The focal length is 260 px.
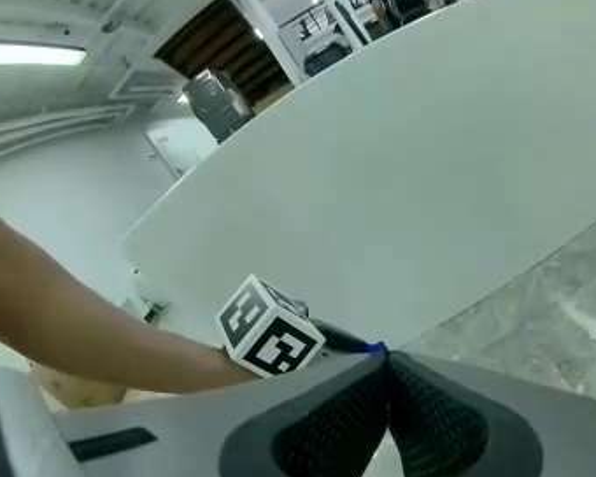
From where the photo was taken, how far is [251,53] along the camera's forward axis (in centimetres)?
385.1

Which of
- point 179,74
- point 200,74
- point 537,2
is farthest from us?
point 179,74

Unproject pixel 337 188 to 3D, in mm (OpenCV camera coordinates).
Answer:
(63, -84, 439)

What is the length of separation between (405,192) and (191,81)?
385.6cm

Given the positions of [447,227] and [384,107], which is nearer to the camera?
[384,107]

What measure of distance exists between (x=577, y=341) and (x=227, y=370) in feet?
1.778

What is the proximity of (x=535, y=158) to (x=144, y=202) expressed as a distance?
15.224ft

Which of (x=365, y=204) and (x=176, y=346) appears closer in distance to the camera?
(x=176, y=346)

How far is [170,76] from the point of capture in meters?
4.108

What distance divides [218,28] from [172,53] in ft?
2.399

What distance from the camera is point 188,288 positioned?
571mm

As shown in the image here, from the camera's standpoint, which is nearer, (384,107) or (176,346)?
(176,346)

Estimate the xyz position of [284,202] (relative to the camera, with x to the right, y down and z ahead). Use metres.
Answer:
(-0.023, -0.060, 0.462)

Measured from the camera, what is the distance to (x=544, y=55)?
26.8 centimetres

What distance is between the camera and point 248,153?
0.435 meters

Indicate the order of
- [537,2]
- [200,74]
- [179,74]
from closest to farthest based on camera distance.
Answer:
[537,2]
[200,74]
[179,74]

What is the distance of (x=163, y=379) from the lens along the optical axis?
256 millimetres

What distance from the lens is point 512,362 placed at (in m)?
0.354

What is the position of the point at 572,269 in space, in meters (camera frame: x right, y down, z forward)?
(0.566, 0.076, 0.362)

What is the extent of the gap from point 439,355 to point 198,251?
53.5 centimetres

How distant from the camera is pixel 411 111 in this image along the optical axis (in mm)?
366

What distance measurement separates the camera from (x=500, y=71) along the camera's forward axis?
30.4 centimetres

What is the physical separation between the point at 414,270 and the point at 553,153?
376mm
